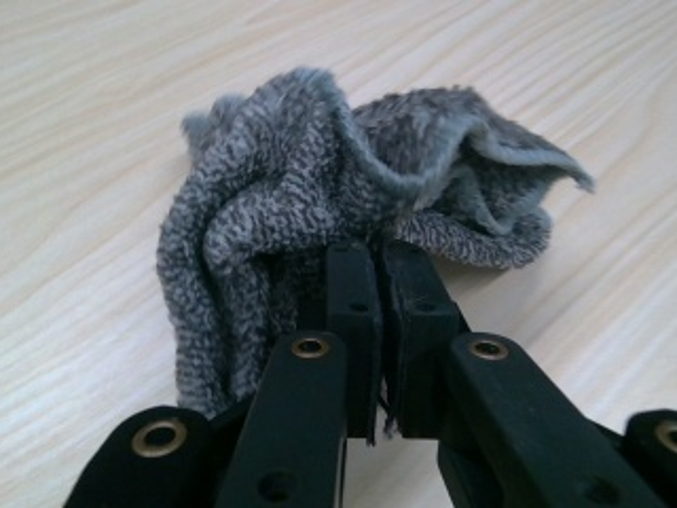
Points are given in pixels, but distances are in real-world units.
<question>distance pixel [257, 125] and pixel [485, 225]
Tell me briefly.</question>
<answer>About 3.3 inches, straight-line.</answer>
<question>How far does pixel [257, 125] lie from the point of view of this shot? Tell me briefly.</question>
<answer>It's about 4.4 inches away.</answer>
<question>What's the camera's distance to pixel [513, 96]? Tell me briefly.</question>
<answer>About 8.6 inches.</answer>
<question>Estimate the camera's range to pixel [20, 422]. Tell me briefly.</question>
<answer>About 5.6 inches.</answer>
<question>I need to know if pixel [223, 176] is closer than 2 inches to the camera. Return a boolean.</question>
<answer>False</answer>
